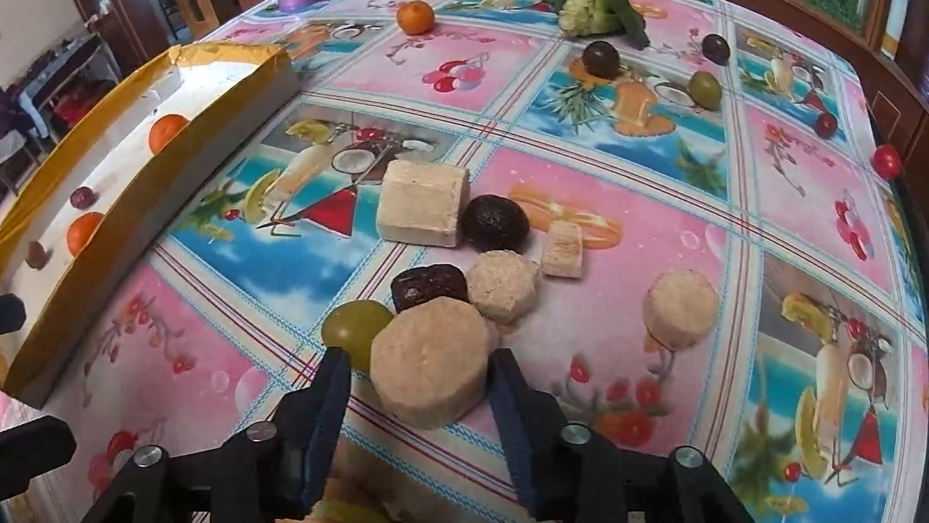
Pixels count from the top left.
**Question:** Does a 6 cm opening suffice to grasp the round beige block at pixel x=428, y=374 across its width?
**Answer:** yes

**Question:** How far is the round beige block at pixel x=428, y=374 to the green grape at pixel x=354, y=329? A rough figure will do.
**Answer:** ~3 cm

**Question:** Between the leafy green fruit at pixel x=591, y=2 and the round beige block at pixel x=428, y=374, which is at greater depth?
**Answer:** the leafy green fruit

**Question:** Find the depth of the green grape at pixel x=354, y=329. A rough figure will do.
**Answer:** ~12 cm

